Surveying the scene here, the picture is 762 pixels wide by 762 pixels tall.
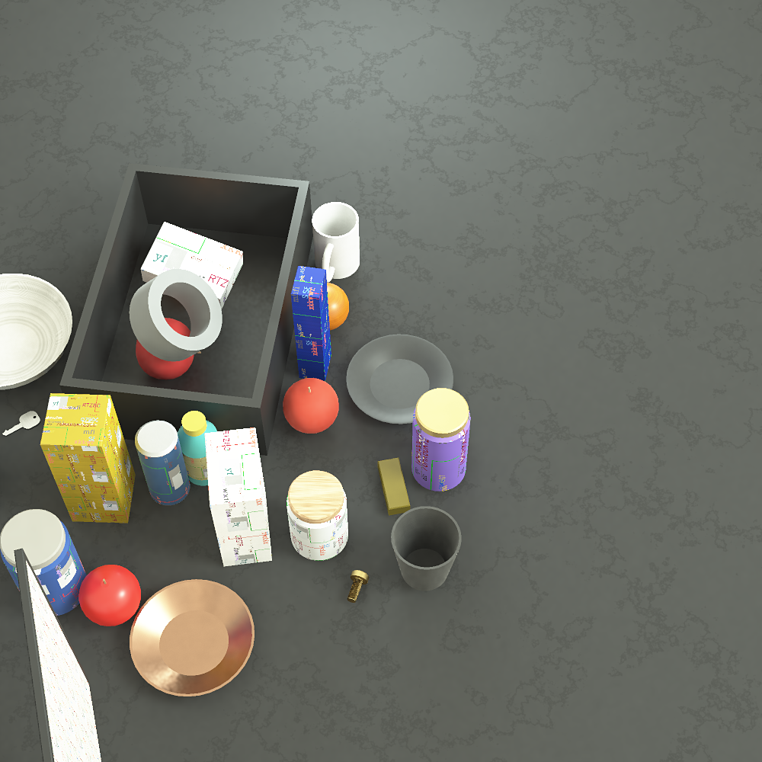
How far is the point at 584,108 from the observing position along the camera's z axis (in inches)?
85.87

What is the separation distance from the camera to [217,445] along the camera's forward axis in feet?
5.43

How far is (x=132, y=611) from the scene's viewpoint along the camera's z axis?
5.509 ft

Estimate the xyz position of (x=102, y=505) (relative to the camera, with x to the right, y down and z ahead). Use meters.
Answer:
(-0.352, 0.158, 1.745)

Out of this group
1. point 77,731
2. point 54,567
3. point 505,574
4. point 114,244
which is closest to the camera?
point 77,731

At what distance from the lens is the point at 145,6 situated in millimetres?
2314

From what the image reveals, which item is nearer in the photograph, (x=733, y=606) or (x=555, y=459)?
(x=733, y=606)

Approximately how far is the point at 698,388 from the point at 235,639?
716 mm

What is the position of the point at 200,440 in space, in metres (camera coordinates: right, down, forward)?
(-0.228, 0.075, 1.736)

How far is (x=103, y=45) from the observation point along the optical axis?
2264mm

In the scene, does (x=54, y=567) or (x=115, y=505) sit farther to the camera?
(x=115, y=505)

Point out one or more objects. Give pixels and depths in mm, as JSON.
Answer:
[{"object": "bottle", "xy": [195, 446], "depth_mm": 1738}]

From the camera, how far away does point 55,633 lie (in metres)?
1.34

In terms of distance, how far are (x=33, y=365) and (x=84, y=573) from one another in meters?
0.34

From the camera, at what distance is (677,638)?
1.69 metres

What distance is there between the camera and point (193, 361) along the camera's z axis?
1.92 meters

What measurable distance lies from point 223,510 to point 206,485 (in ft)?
0.63

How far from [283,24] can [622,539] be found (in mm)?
1061
